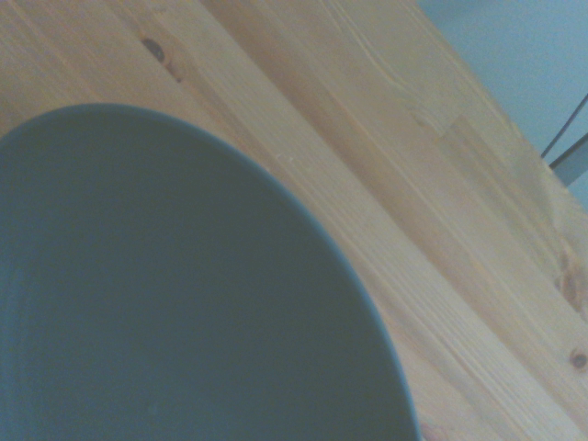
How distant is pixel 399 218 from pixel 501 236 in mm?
105

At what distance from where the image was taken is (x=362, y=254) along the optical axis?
16.47 inches

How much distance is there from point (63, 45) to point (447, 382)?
1.181ft

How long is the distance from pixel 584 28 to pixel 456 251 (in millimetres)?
432

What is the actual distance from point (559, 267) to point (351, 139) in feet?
0.75

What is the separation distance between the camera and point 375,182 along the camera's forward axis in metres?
0.44

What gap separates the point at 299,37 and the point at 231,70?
69 mm

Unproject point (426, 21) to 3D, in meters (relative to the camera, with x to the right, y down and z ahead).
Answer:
(0.121, -0.185, 0.503)

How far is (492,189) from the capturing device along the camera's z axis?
1.610 feet

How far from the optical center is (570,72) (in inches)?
29.57

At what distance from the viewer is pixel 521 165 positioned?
0.51 m

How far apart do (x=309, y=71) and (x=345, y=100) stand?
0.04m

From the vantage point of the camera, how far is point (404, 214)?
44.4cm

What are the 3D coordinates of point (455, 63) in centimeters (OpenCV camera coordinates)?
(14.8, -14.7, 50.5)

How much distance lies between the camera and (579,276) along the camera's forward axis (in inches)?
20.14

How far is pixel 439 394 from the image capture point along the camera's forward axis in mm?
418

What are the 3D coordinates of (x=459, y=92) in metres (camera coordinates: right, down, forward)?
(0.150, -0.121, 0.500)

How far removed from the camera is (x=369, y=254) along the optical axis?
42.1 centimetres
